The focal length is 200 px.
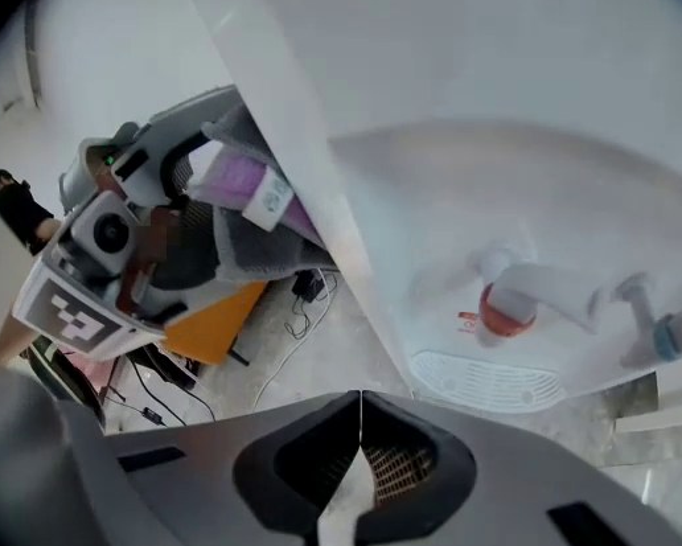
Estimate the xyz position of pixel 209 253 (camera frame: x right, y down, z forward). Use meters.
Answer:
(-0.064, -0.011, 0.091)

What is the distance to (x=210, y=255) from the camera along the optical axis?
0.091 m

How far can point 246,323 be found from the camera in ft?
3.408

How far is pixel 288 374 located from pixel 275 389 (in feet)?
0.281

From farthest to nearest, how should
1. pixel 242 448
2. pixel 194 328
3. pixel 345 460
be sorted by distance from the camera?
1. pixel 194 328
2. pixel 345 460
3. pixel 242 448

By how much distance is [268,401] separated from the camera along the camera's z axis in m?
0.724

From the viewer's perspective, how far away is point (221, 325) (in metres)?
0.773

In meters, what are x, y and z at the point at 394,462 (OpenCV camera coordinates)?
(0.022, 0.086, 0.065)

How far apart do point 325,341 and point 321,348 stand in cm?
3.3

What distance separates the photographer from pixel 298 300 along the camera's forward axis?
3.363ft

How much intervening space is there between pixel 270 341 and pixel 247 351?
0.455 ft

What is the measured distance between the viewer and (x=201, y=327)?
694 millimetres

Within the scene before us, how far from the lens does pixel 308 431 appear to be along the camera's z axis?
0.205ft

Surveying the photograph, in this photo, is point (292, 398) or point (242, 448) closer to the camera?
point (242, 448)

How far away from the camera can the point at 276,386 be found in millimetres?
756

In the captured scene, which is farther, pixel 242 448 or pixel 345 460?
pixel 345 460

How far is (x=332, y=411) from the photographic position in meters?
0.078

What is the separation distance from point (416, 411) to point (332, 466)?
0.050 metres

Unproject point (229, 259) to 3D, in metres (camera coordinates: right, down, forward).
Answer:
(-0.051, -0.007, 0.087)

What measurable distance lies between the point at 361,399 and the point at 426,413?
0.036 meters

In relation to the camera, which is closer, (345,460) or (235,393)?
(345,460)

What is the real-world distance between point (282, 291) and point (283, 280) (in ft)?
0.251

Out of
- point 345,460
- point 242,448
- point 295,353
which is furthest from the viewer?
point 295,353
